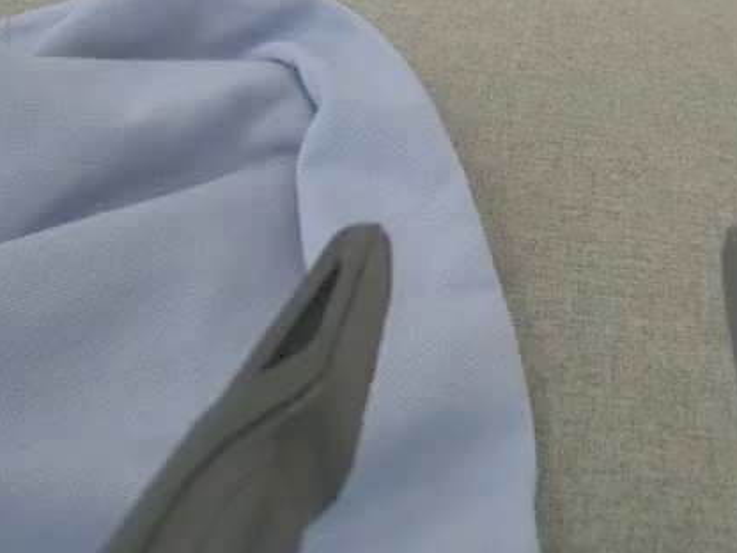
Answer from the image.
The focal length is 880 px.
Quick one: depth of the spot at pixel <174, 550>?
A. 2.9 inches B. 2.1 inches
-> A. 2.9 inches
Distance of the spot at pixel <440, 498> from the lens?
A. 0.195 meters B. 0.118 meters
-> A. 0.195 meters
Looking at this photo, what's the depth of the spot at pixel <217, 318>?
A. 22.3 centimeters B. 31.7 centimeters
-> A. 22.3 centimeters
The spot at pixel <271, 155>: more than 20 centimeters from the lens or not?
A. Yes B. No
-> A. Yes
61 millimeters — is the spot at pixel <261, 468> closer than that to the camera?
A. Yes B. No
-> B. No
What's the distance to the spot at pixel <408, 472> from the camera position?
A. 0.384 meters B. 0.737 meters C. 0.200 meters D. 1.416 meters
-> C. 0.200 meters
